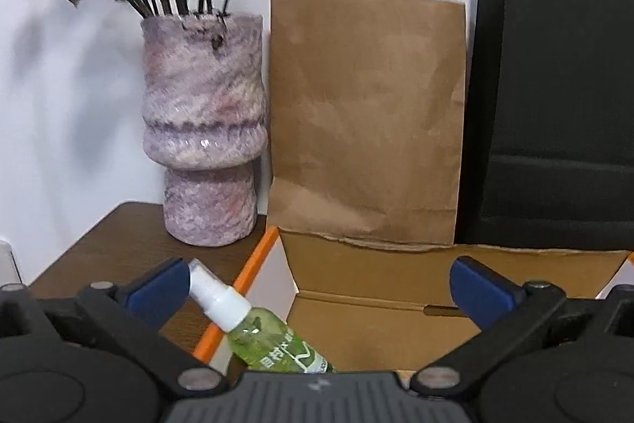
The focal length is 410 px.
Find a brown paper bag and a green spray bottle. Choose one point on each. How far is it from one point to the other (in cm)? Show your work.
Brown paper bag: at (367, 76), depth ≈ 40.1 cm
Green spray bottle: at (260, 338), depth ≈ 20.4 cm
Gap across the image ≈ 19.5 cm
Depth gap = 40.1 - 20.4 = 19.7 cm
Distance = √(gap across the image² + depth gap²) = √(19.5² + 19.7²) = 27.7 cm
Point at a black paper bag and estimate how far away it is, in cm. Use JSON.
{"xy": [580, 93], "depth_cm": 33.2}
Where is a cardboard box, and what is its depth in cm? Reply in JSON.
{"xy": [373, 309], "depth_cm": 33.8}
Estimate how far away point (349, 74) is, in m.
0.405
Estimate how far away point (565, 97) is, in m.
0.335
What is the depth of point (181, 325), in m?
0.307
